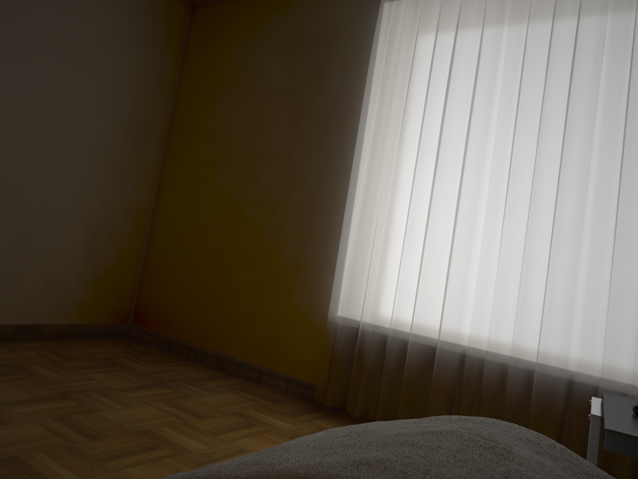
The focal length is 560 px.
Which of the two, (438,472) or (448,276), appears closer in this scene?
(438,472)

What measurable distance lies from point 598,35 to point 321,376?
2.06 meters

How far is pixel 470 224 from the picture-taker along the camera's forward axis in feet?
8.32

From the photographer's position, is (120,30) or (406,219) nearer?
(406,219)

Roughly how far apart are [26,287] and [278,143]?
1.72 metres

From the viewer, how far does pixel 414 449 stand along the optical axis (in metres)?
0.89

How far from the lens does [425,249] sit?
264 centimetres

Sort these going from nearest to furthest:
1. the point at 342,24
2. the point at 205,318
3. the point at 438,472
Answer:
the point at 438,472, the point at 342,24, the point at 205,318

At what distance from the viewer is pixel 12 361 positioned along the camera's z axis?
291 centimetres

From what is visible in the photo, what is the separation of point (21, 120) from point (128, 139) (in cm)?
72

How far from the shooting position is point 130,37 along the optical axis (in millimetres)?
3669

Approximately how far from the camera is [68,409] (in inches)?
92.0

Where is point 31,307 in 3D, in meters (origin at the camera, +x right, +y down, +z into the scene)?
(-1.72, 0.40, 3.39)

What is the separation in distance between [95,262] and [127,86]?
1196 millimetres

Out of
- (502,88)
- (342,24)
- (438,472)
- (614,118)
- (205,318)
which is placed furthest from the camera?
(205,318)

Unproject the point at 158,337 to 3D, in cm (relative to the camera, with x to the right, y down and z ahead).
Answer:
(-107, 65, 379)

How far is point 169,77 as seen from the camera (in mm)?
3966

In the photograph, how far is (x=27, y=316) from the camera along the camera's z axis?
11.1ft

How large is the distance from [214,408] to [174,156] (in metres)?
1.94

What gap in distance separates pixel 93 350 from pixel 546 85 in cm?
290

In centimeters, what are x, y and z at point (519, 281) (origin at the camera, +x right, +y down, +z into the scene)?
(86, 18, 241)

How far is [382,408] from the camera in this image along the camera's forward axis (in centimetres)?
268

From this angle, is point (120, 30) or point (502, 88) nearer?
point (502, 88)
